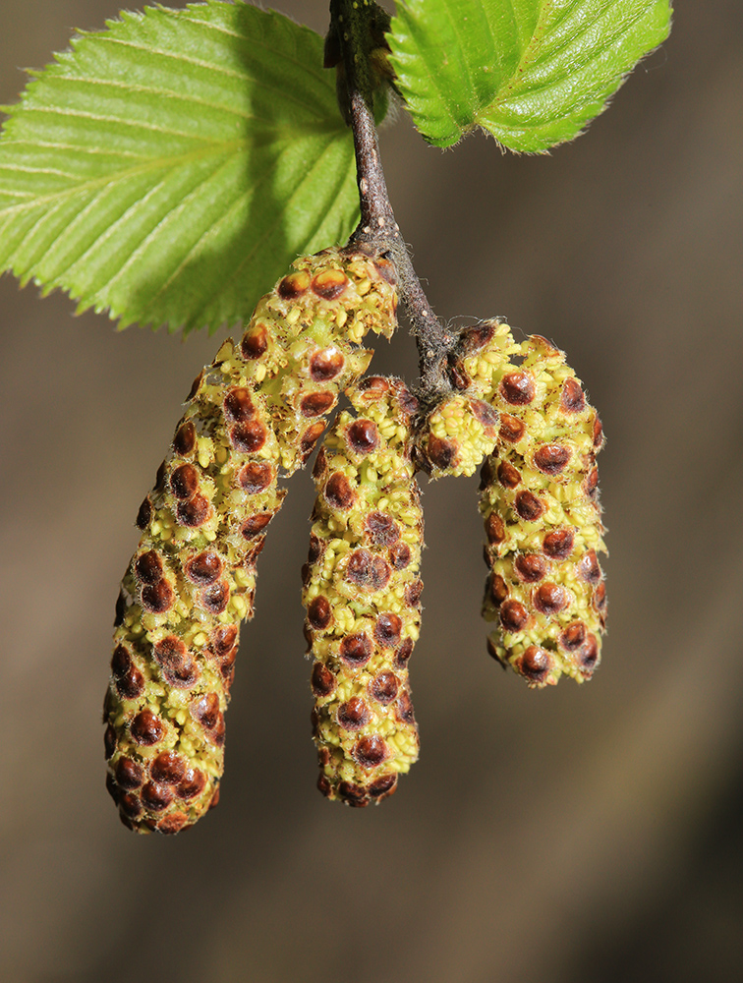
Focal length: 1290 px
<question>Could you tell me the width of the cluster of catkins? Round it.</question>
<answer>4 centimetres.</answer>
